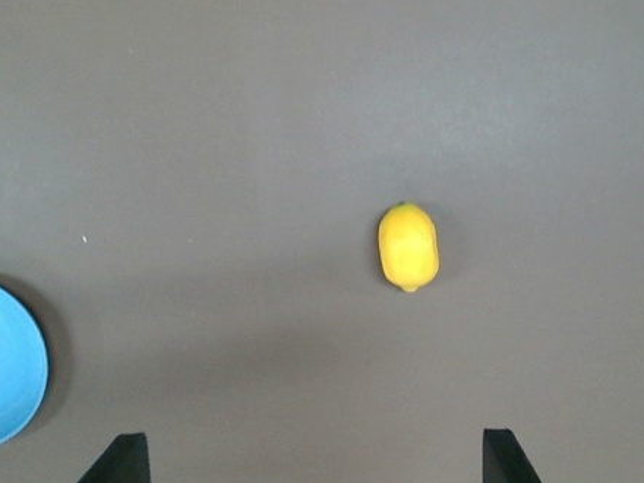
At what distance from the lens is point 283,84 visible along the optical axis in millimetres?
605

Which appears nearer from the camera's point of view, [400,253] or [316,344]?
[400,253]

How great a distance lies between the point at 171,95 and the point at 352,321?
1.026ft

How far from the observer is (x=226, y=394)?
64.7 centimetres

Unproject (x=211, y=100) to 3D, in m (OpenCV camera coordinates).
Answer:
(-0.118, -0.152, 0.613)

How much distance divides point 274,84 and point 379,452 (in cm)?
42.5

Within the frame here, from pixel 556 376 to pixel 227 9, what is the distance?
0.536 meters

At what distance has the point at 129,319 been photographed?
64.6 cm

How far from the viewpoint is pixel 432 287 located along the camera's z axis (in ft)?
2.020

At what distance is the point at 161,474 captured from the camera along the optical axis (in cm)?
66.3

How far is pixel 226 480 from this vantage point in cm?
65.8

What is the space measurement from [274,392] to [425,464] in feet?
0.621

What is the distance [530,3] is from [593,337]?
0.365 metres

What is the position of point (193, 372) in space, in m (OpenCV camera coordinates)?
(-0.143, 0.147, 0.647)

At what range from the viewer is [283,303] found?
0.631 metres

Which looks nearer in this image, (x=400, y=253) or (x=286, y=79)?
(x=400, y=253)

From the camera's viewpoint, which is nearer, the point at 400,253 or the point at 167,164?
the point at 400,253

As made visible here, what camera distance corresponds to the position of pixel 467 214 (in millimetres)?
604

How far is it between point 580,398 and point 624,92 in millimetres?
336

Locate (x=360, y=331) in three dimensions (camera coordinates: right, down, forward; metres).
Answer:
(0.043, 0.099, 0.627)

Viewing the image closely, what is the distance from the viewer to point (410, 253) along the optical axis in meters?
0.558
